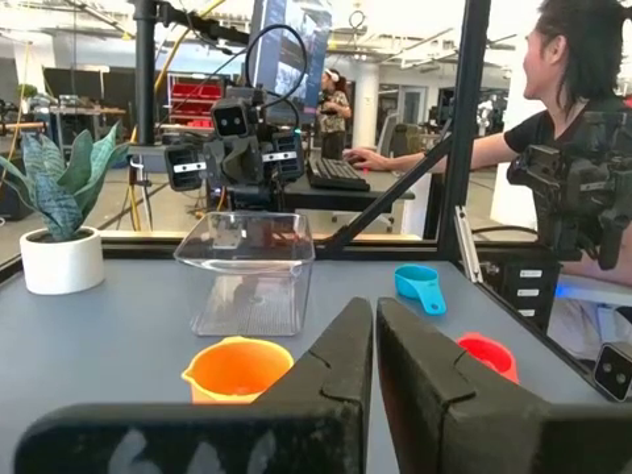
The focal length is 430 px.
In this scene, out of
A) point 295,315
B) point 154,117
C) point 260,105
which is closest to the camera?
point 295,315

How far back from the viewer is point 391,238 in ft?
2.771

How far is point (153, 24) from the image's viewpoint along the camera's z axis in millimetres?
1104

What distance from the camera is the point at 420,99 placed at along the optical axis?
423.9cm

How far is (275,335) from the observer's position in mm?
501

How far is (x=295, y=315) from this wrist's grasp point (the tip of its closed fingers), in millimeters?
444

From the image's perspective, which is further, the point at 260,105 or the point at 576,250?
the point at 576,250

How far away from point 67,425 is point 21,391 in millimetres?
455

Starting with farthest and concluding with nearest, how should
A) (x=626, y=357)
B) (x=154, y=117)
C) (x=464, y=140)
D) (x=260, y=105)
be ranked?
(x=154, y=117) > (x=464, y=140) > (x=260, y=105) > (x=626, y=357)

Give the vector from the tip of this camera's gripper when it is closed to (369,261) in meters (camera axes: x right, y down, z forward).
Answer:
(0.083, 0.024, 0.666)

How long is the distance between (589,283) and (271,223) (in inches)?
25.35

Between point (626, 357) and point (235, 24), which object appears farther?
point (235, 24)

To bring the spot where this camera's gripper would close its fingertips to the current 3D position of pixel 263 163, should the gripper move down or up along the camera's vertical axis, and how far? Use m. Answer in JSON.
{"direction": "up", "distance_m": 0.123}

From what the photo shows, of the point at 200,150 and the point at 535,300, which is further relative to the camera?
the point at 535,300

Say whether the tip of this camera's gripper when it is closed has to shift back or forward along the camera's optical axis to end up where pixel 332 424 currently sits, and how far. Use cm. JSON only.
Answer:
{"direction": "back", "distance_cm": 7.4}

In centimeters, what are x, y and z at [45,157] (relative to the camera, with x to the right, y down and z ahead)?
(-37.2, -11.0, 60.1)

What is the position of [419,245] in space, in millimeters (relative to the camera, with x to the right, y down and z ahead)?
(202, 17, 823)

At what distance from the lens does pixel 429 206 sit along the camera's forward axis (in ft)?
2.822

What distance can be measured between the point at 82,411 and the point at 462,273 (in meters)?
0.748

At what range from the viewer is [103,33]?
4413 mm

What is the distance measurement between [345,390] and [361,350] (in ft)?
0.047

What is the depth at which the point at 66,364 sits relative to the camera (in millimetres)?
438

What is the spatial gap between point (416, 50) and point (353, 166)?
3.179 metres

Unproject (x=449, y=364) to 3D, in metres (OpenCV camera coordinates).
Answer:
(0.022, 0.021, 0.069)

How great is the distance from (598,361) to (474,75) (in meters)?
0.502

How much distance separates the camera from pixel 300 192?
112.5 cm

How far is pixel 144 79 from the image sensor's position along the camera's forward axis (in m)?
1.131
